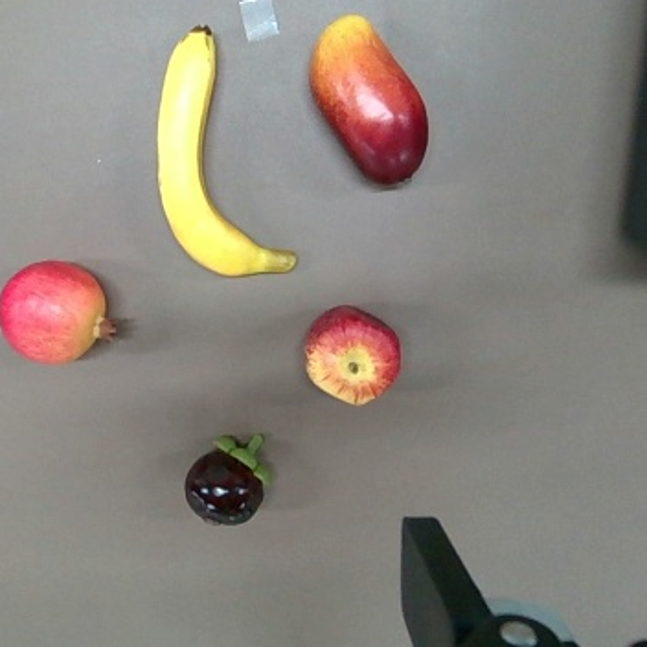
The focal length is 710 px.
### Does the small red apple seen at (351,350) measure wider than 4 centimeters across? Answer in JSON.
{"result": true}

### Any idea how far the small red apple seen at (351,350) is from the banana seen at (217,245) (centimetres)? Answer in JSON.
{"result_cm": 12.5}

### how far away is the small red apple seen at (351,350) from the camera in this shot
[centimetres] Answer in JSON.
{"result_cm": 50.8}

